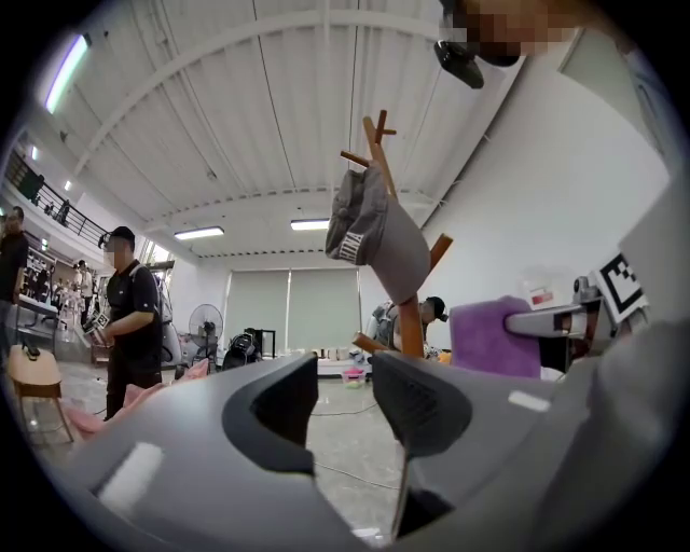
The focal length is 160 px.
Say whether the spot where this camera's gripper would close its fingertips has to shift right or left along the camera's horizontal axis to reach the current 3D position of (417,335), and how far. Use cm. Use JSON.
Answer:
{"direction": "right", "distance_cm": 8.8}

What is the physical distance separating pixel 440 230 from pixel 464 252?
2.130ft

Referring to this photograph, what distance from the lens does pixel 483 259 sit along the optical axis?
147.2 cm

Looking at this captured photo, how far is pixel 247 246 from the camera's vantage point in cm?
335.5

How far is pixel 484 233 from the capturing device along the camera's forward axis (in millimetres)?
1429

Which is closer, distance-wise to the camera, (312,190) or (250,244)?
(312,190)

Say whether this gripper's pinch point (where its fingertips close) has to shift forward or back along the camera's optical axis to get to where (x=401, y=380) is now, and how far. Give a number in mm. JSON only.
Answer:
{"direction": "back", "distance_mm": 31}

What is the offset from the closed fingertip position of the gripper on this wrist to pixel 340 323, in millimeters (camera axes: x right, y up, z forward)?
(-190, -1073, 3389)

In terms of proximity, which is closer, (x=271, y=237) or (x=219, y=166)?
(x=219, y=166)

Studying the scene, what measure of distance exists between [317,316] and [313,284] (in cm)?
76.2

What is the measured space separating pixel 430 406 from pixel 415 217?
3.016m

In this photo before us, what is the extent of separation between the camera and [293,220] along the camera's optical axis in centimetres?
215.1

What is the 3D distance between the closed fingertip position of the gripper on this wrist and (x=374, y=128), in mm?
557

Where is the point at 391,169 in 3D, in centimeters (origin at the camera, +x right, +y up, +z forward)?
(54.3, 129.4, 179.2)

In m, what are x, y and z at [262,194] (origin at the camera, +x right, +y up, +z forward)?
(-1.223, 1.124, 2.027)

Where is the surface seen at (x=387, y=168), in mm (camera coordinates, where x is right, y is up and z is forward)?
(88, 235, 322)

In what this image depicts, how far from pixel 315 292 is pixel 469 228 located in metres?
3.176

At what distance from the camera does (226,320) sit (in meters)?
3.299

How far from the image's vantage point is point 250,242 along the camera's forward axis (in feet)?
10.473

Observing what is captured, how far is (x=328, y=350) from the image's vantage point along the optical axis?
3.240 meters

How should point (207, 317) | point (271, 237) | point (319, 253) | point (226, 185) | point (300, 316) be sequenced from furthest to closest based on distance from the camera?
point (319, 253) > point (300, 316) > point (271, 237) > point (207, 317) > point (226, 185)

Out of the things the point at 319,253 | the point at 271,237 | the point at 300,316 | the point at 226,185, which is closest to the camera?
the point at 226,185

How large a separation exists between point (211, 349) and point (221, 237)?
7.457 ft

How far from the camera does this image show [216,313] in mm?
2410

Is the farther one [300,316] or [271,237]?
[300,316]

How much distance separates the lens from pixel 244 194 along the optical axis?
197.0cm

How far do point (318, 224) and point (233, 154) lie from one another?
1.390m
